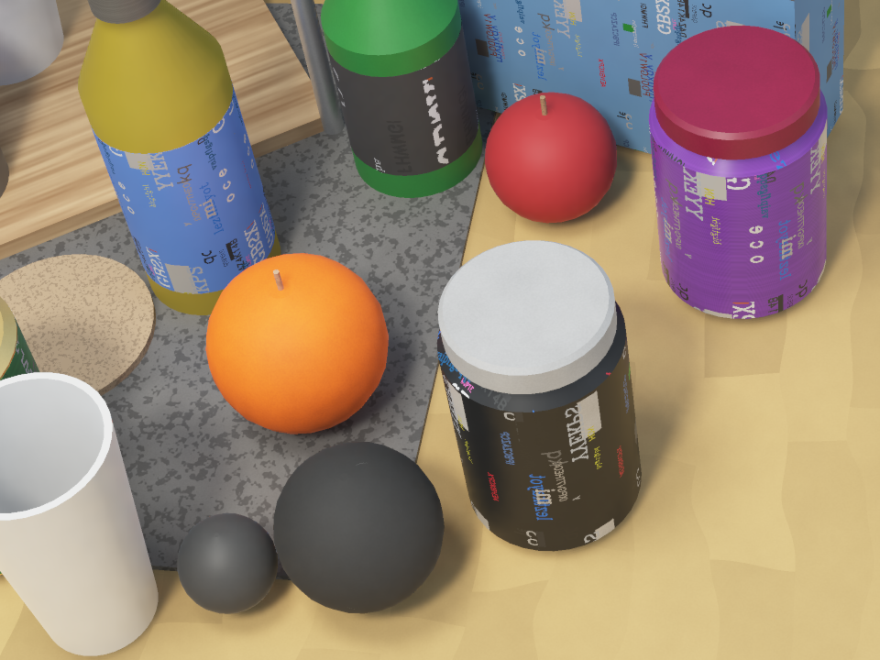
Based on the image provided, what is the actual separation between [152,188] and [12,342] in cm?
11.0

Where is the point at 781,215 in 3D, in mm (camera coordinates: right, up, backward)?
(139, 47, -832)

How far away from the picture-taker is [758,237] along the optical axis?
0.838 metres

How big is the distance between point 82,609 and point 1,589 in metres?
0.077

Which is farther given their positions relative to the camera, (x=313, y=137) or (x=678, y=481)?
(x=313, y=137)

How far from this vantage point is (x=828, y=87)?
3.013 feet

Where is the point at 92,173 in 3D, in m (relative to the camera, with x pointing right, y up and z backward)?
(-0.168, 0.075, -0.983)

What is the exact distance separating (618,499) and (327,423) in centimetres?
12.7

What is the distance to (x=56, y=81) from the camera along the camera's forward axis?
103.1cm

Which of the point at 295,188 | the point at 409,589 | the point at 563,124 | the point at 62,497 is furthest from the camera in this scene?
the point at 295,188

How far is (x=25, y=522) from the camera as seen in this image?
728 mm

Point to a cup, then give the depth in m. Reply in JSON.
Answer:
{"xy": [79, 533], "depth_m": 0.746}

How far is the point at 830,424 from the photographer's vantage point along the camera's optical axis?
2.762 ft

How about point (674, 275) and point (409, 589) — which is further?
point (674, 275)

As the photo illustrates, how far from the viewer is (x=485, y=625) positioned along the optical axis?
2.634ft

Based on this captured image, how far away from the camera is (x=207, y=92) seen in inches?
33.06

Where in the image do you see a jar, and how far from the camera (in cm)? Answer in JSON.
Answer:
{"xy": [540, 394], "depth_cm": 74.4}

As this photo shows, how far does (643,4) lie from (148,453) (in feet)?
0.945

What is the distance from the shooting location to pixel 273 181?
97.6 centimetres
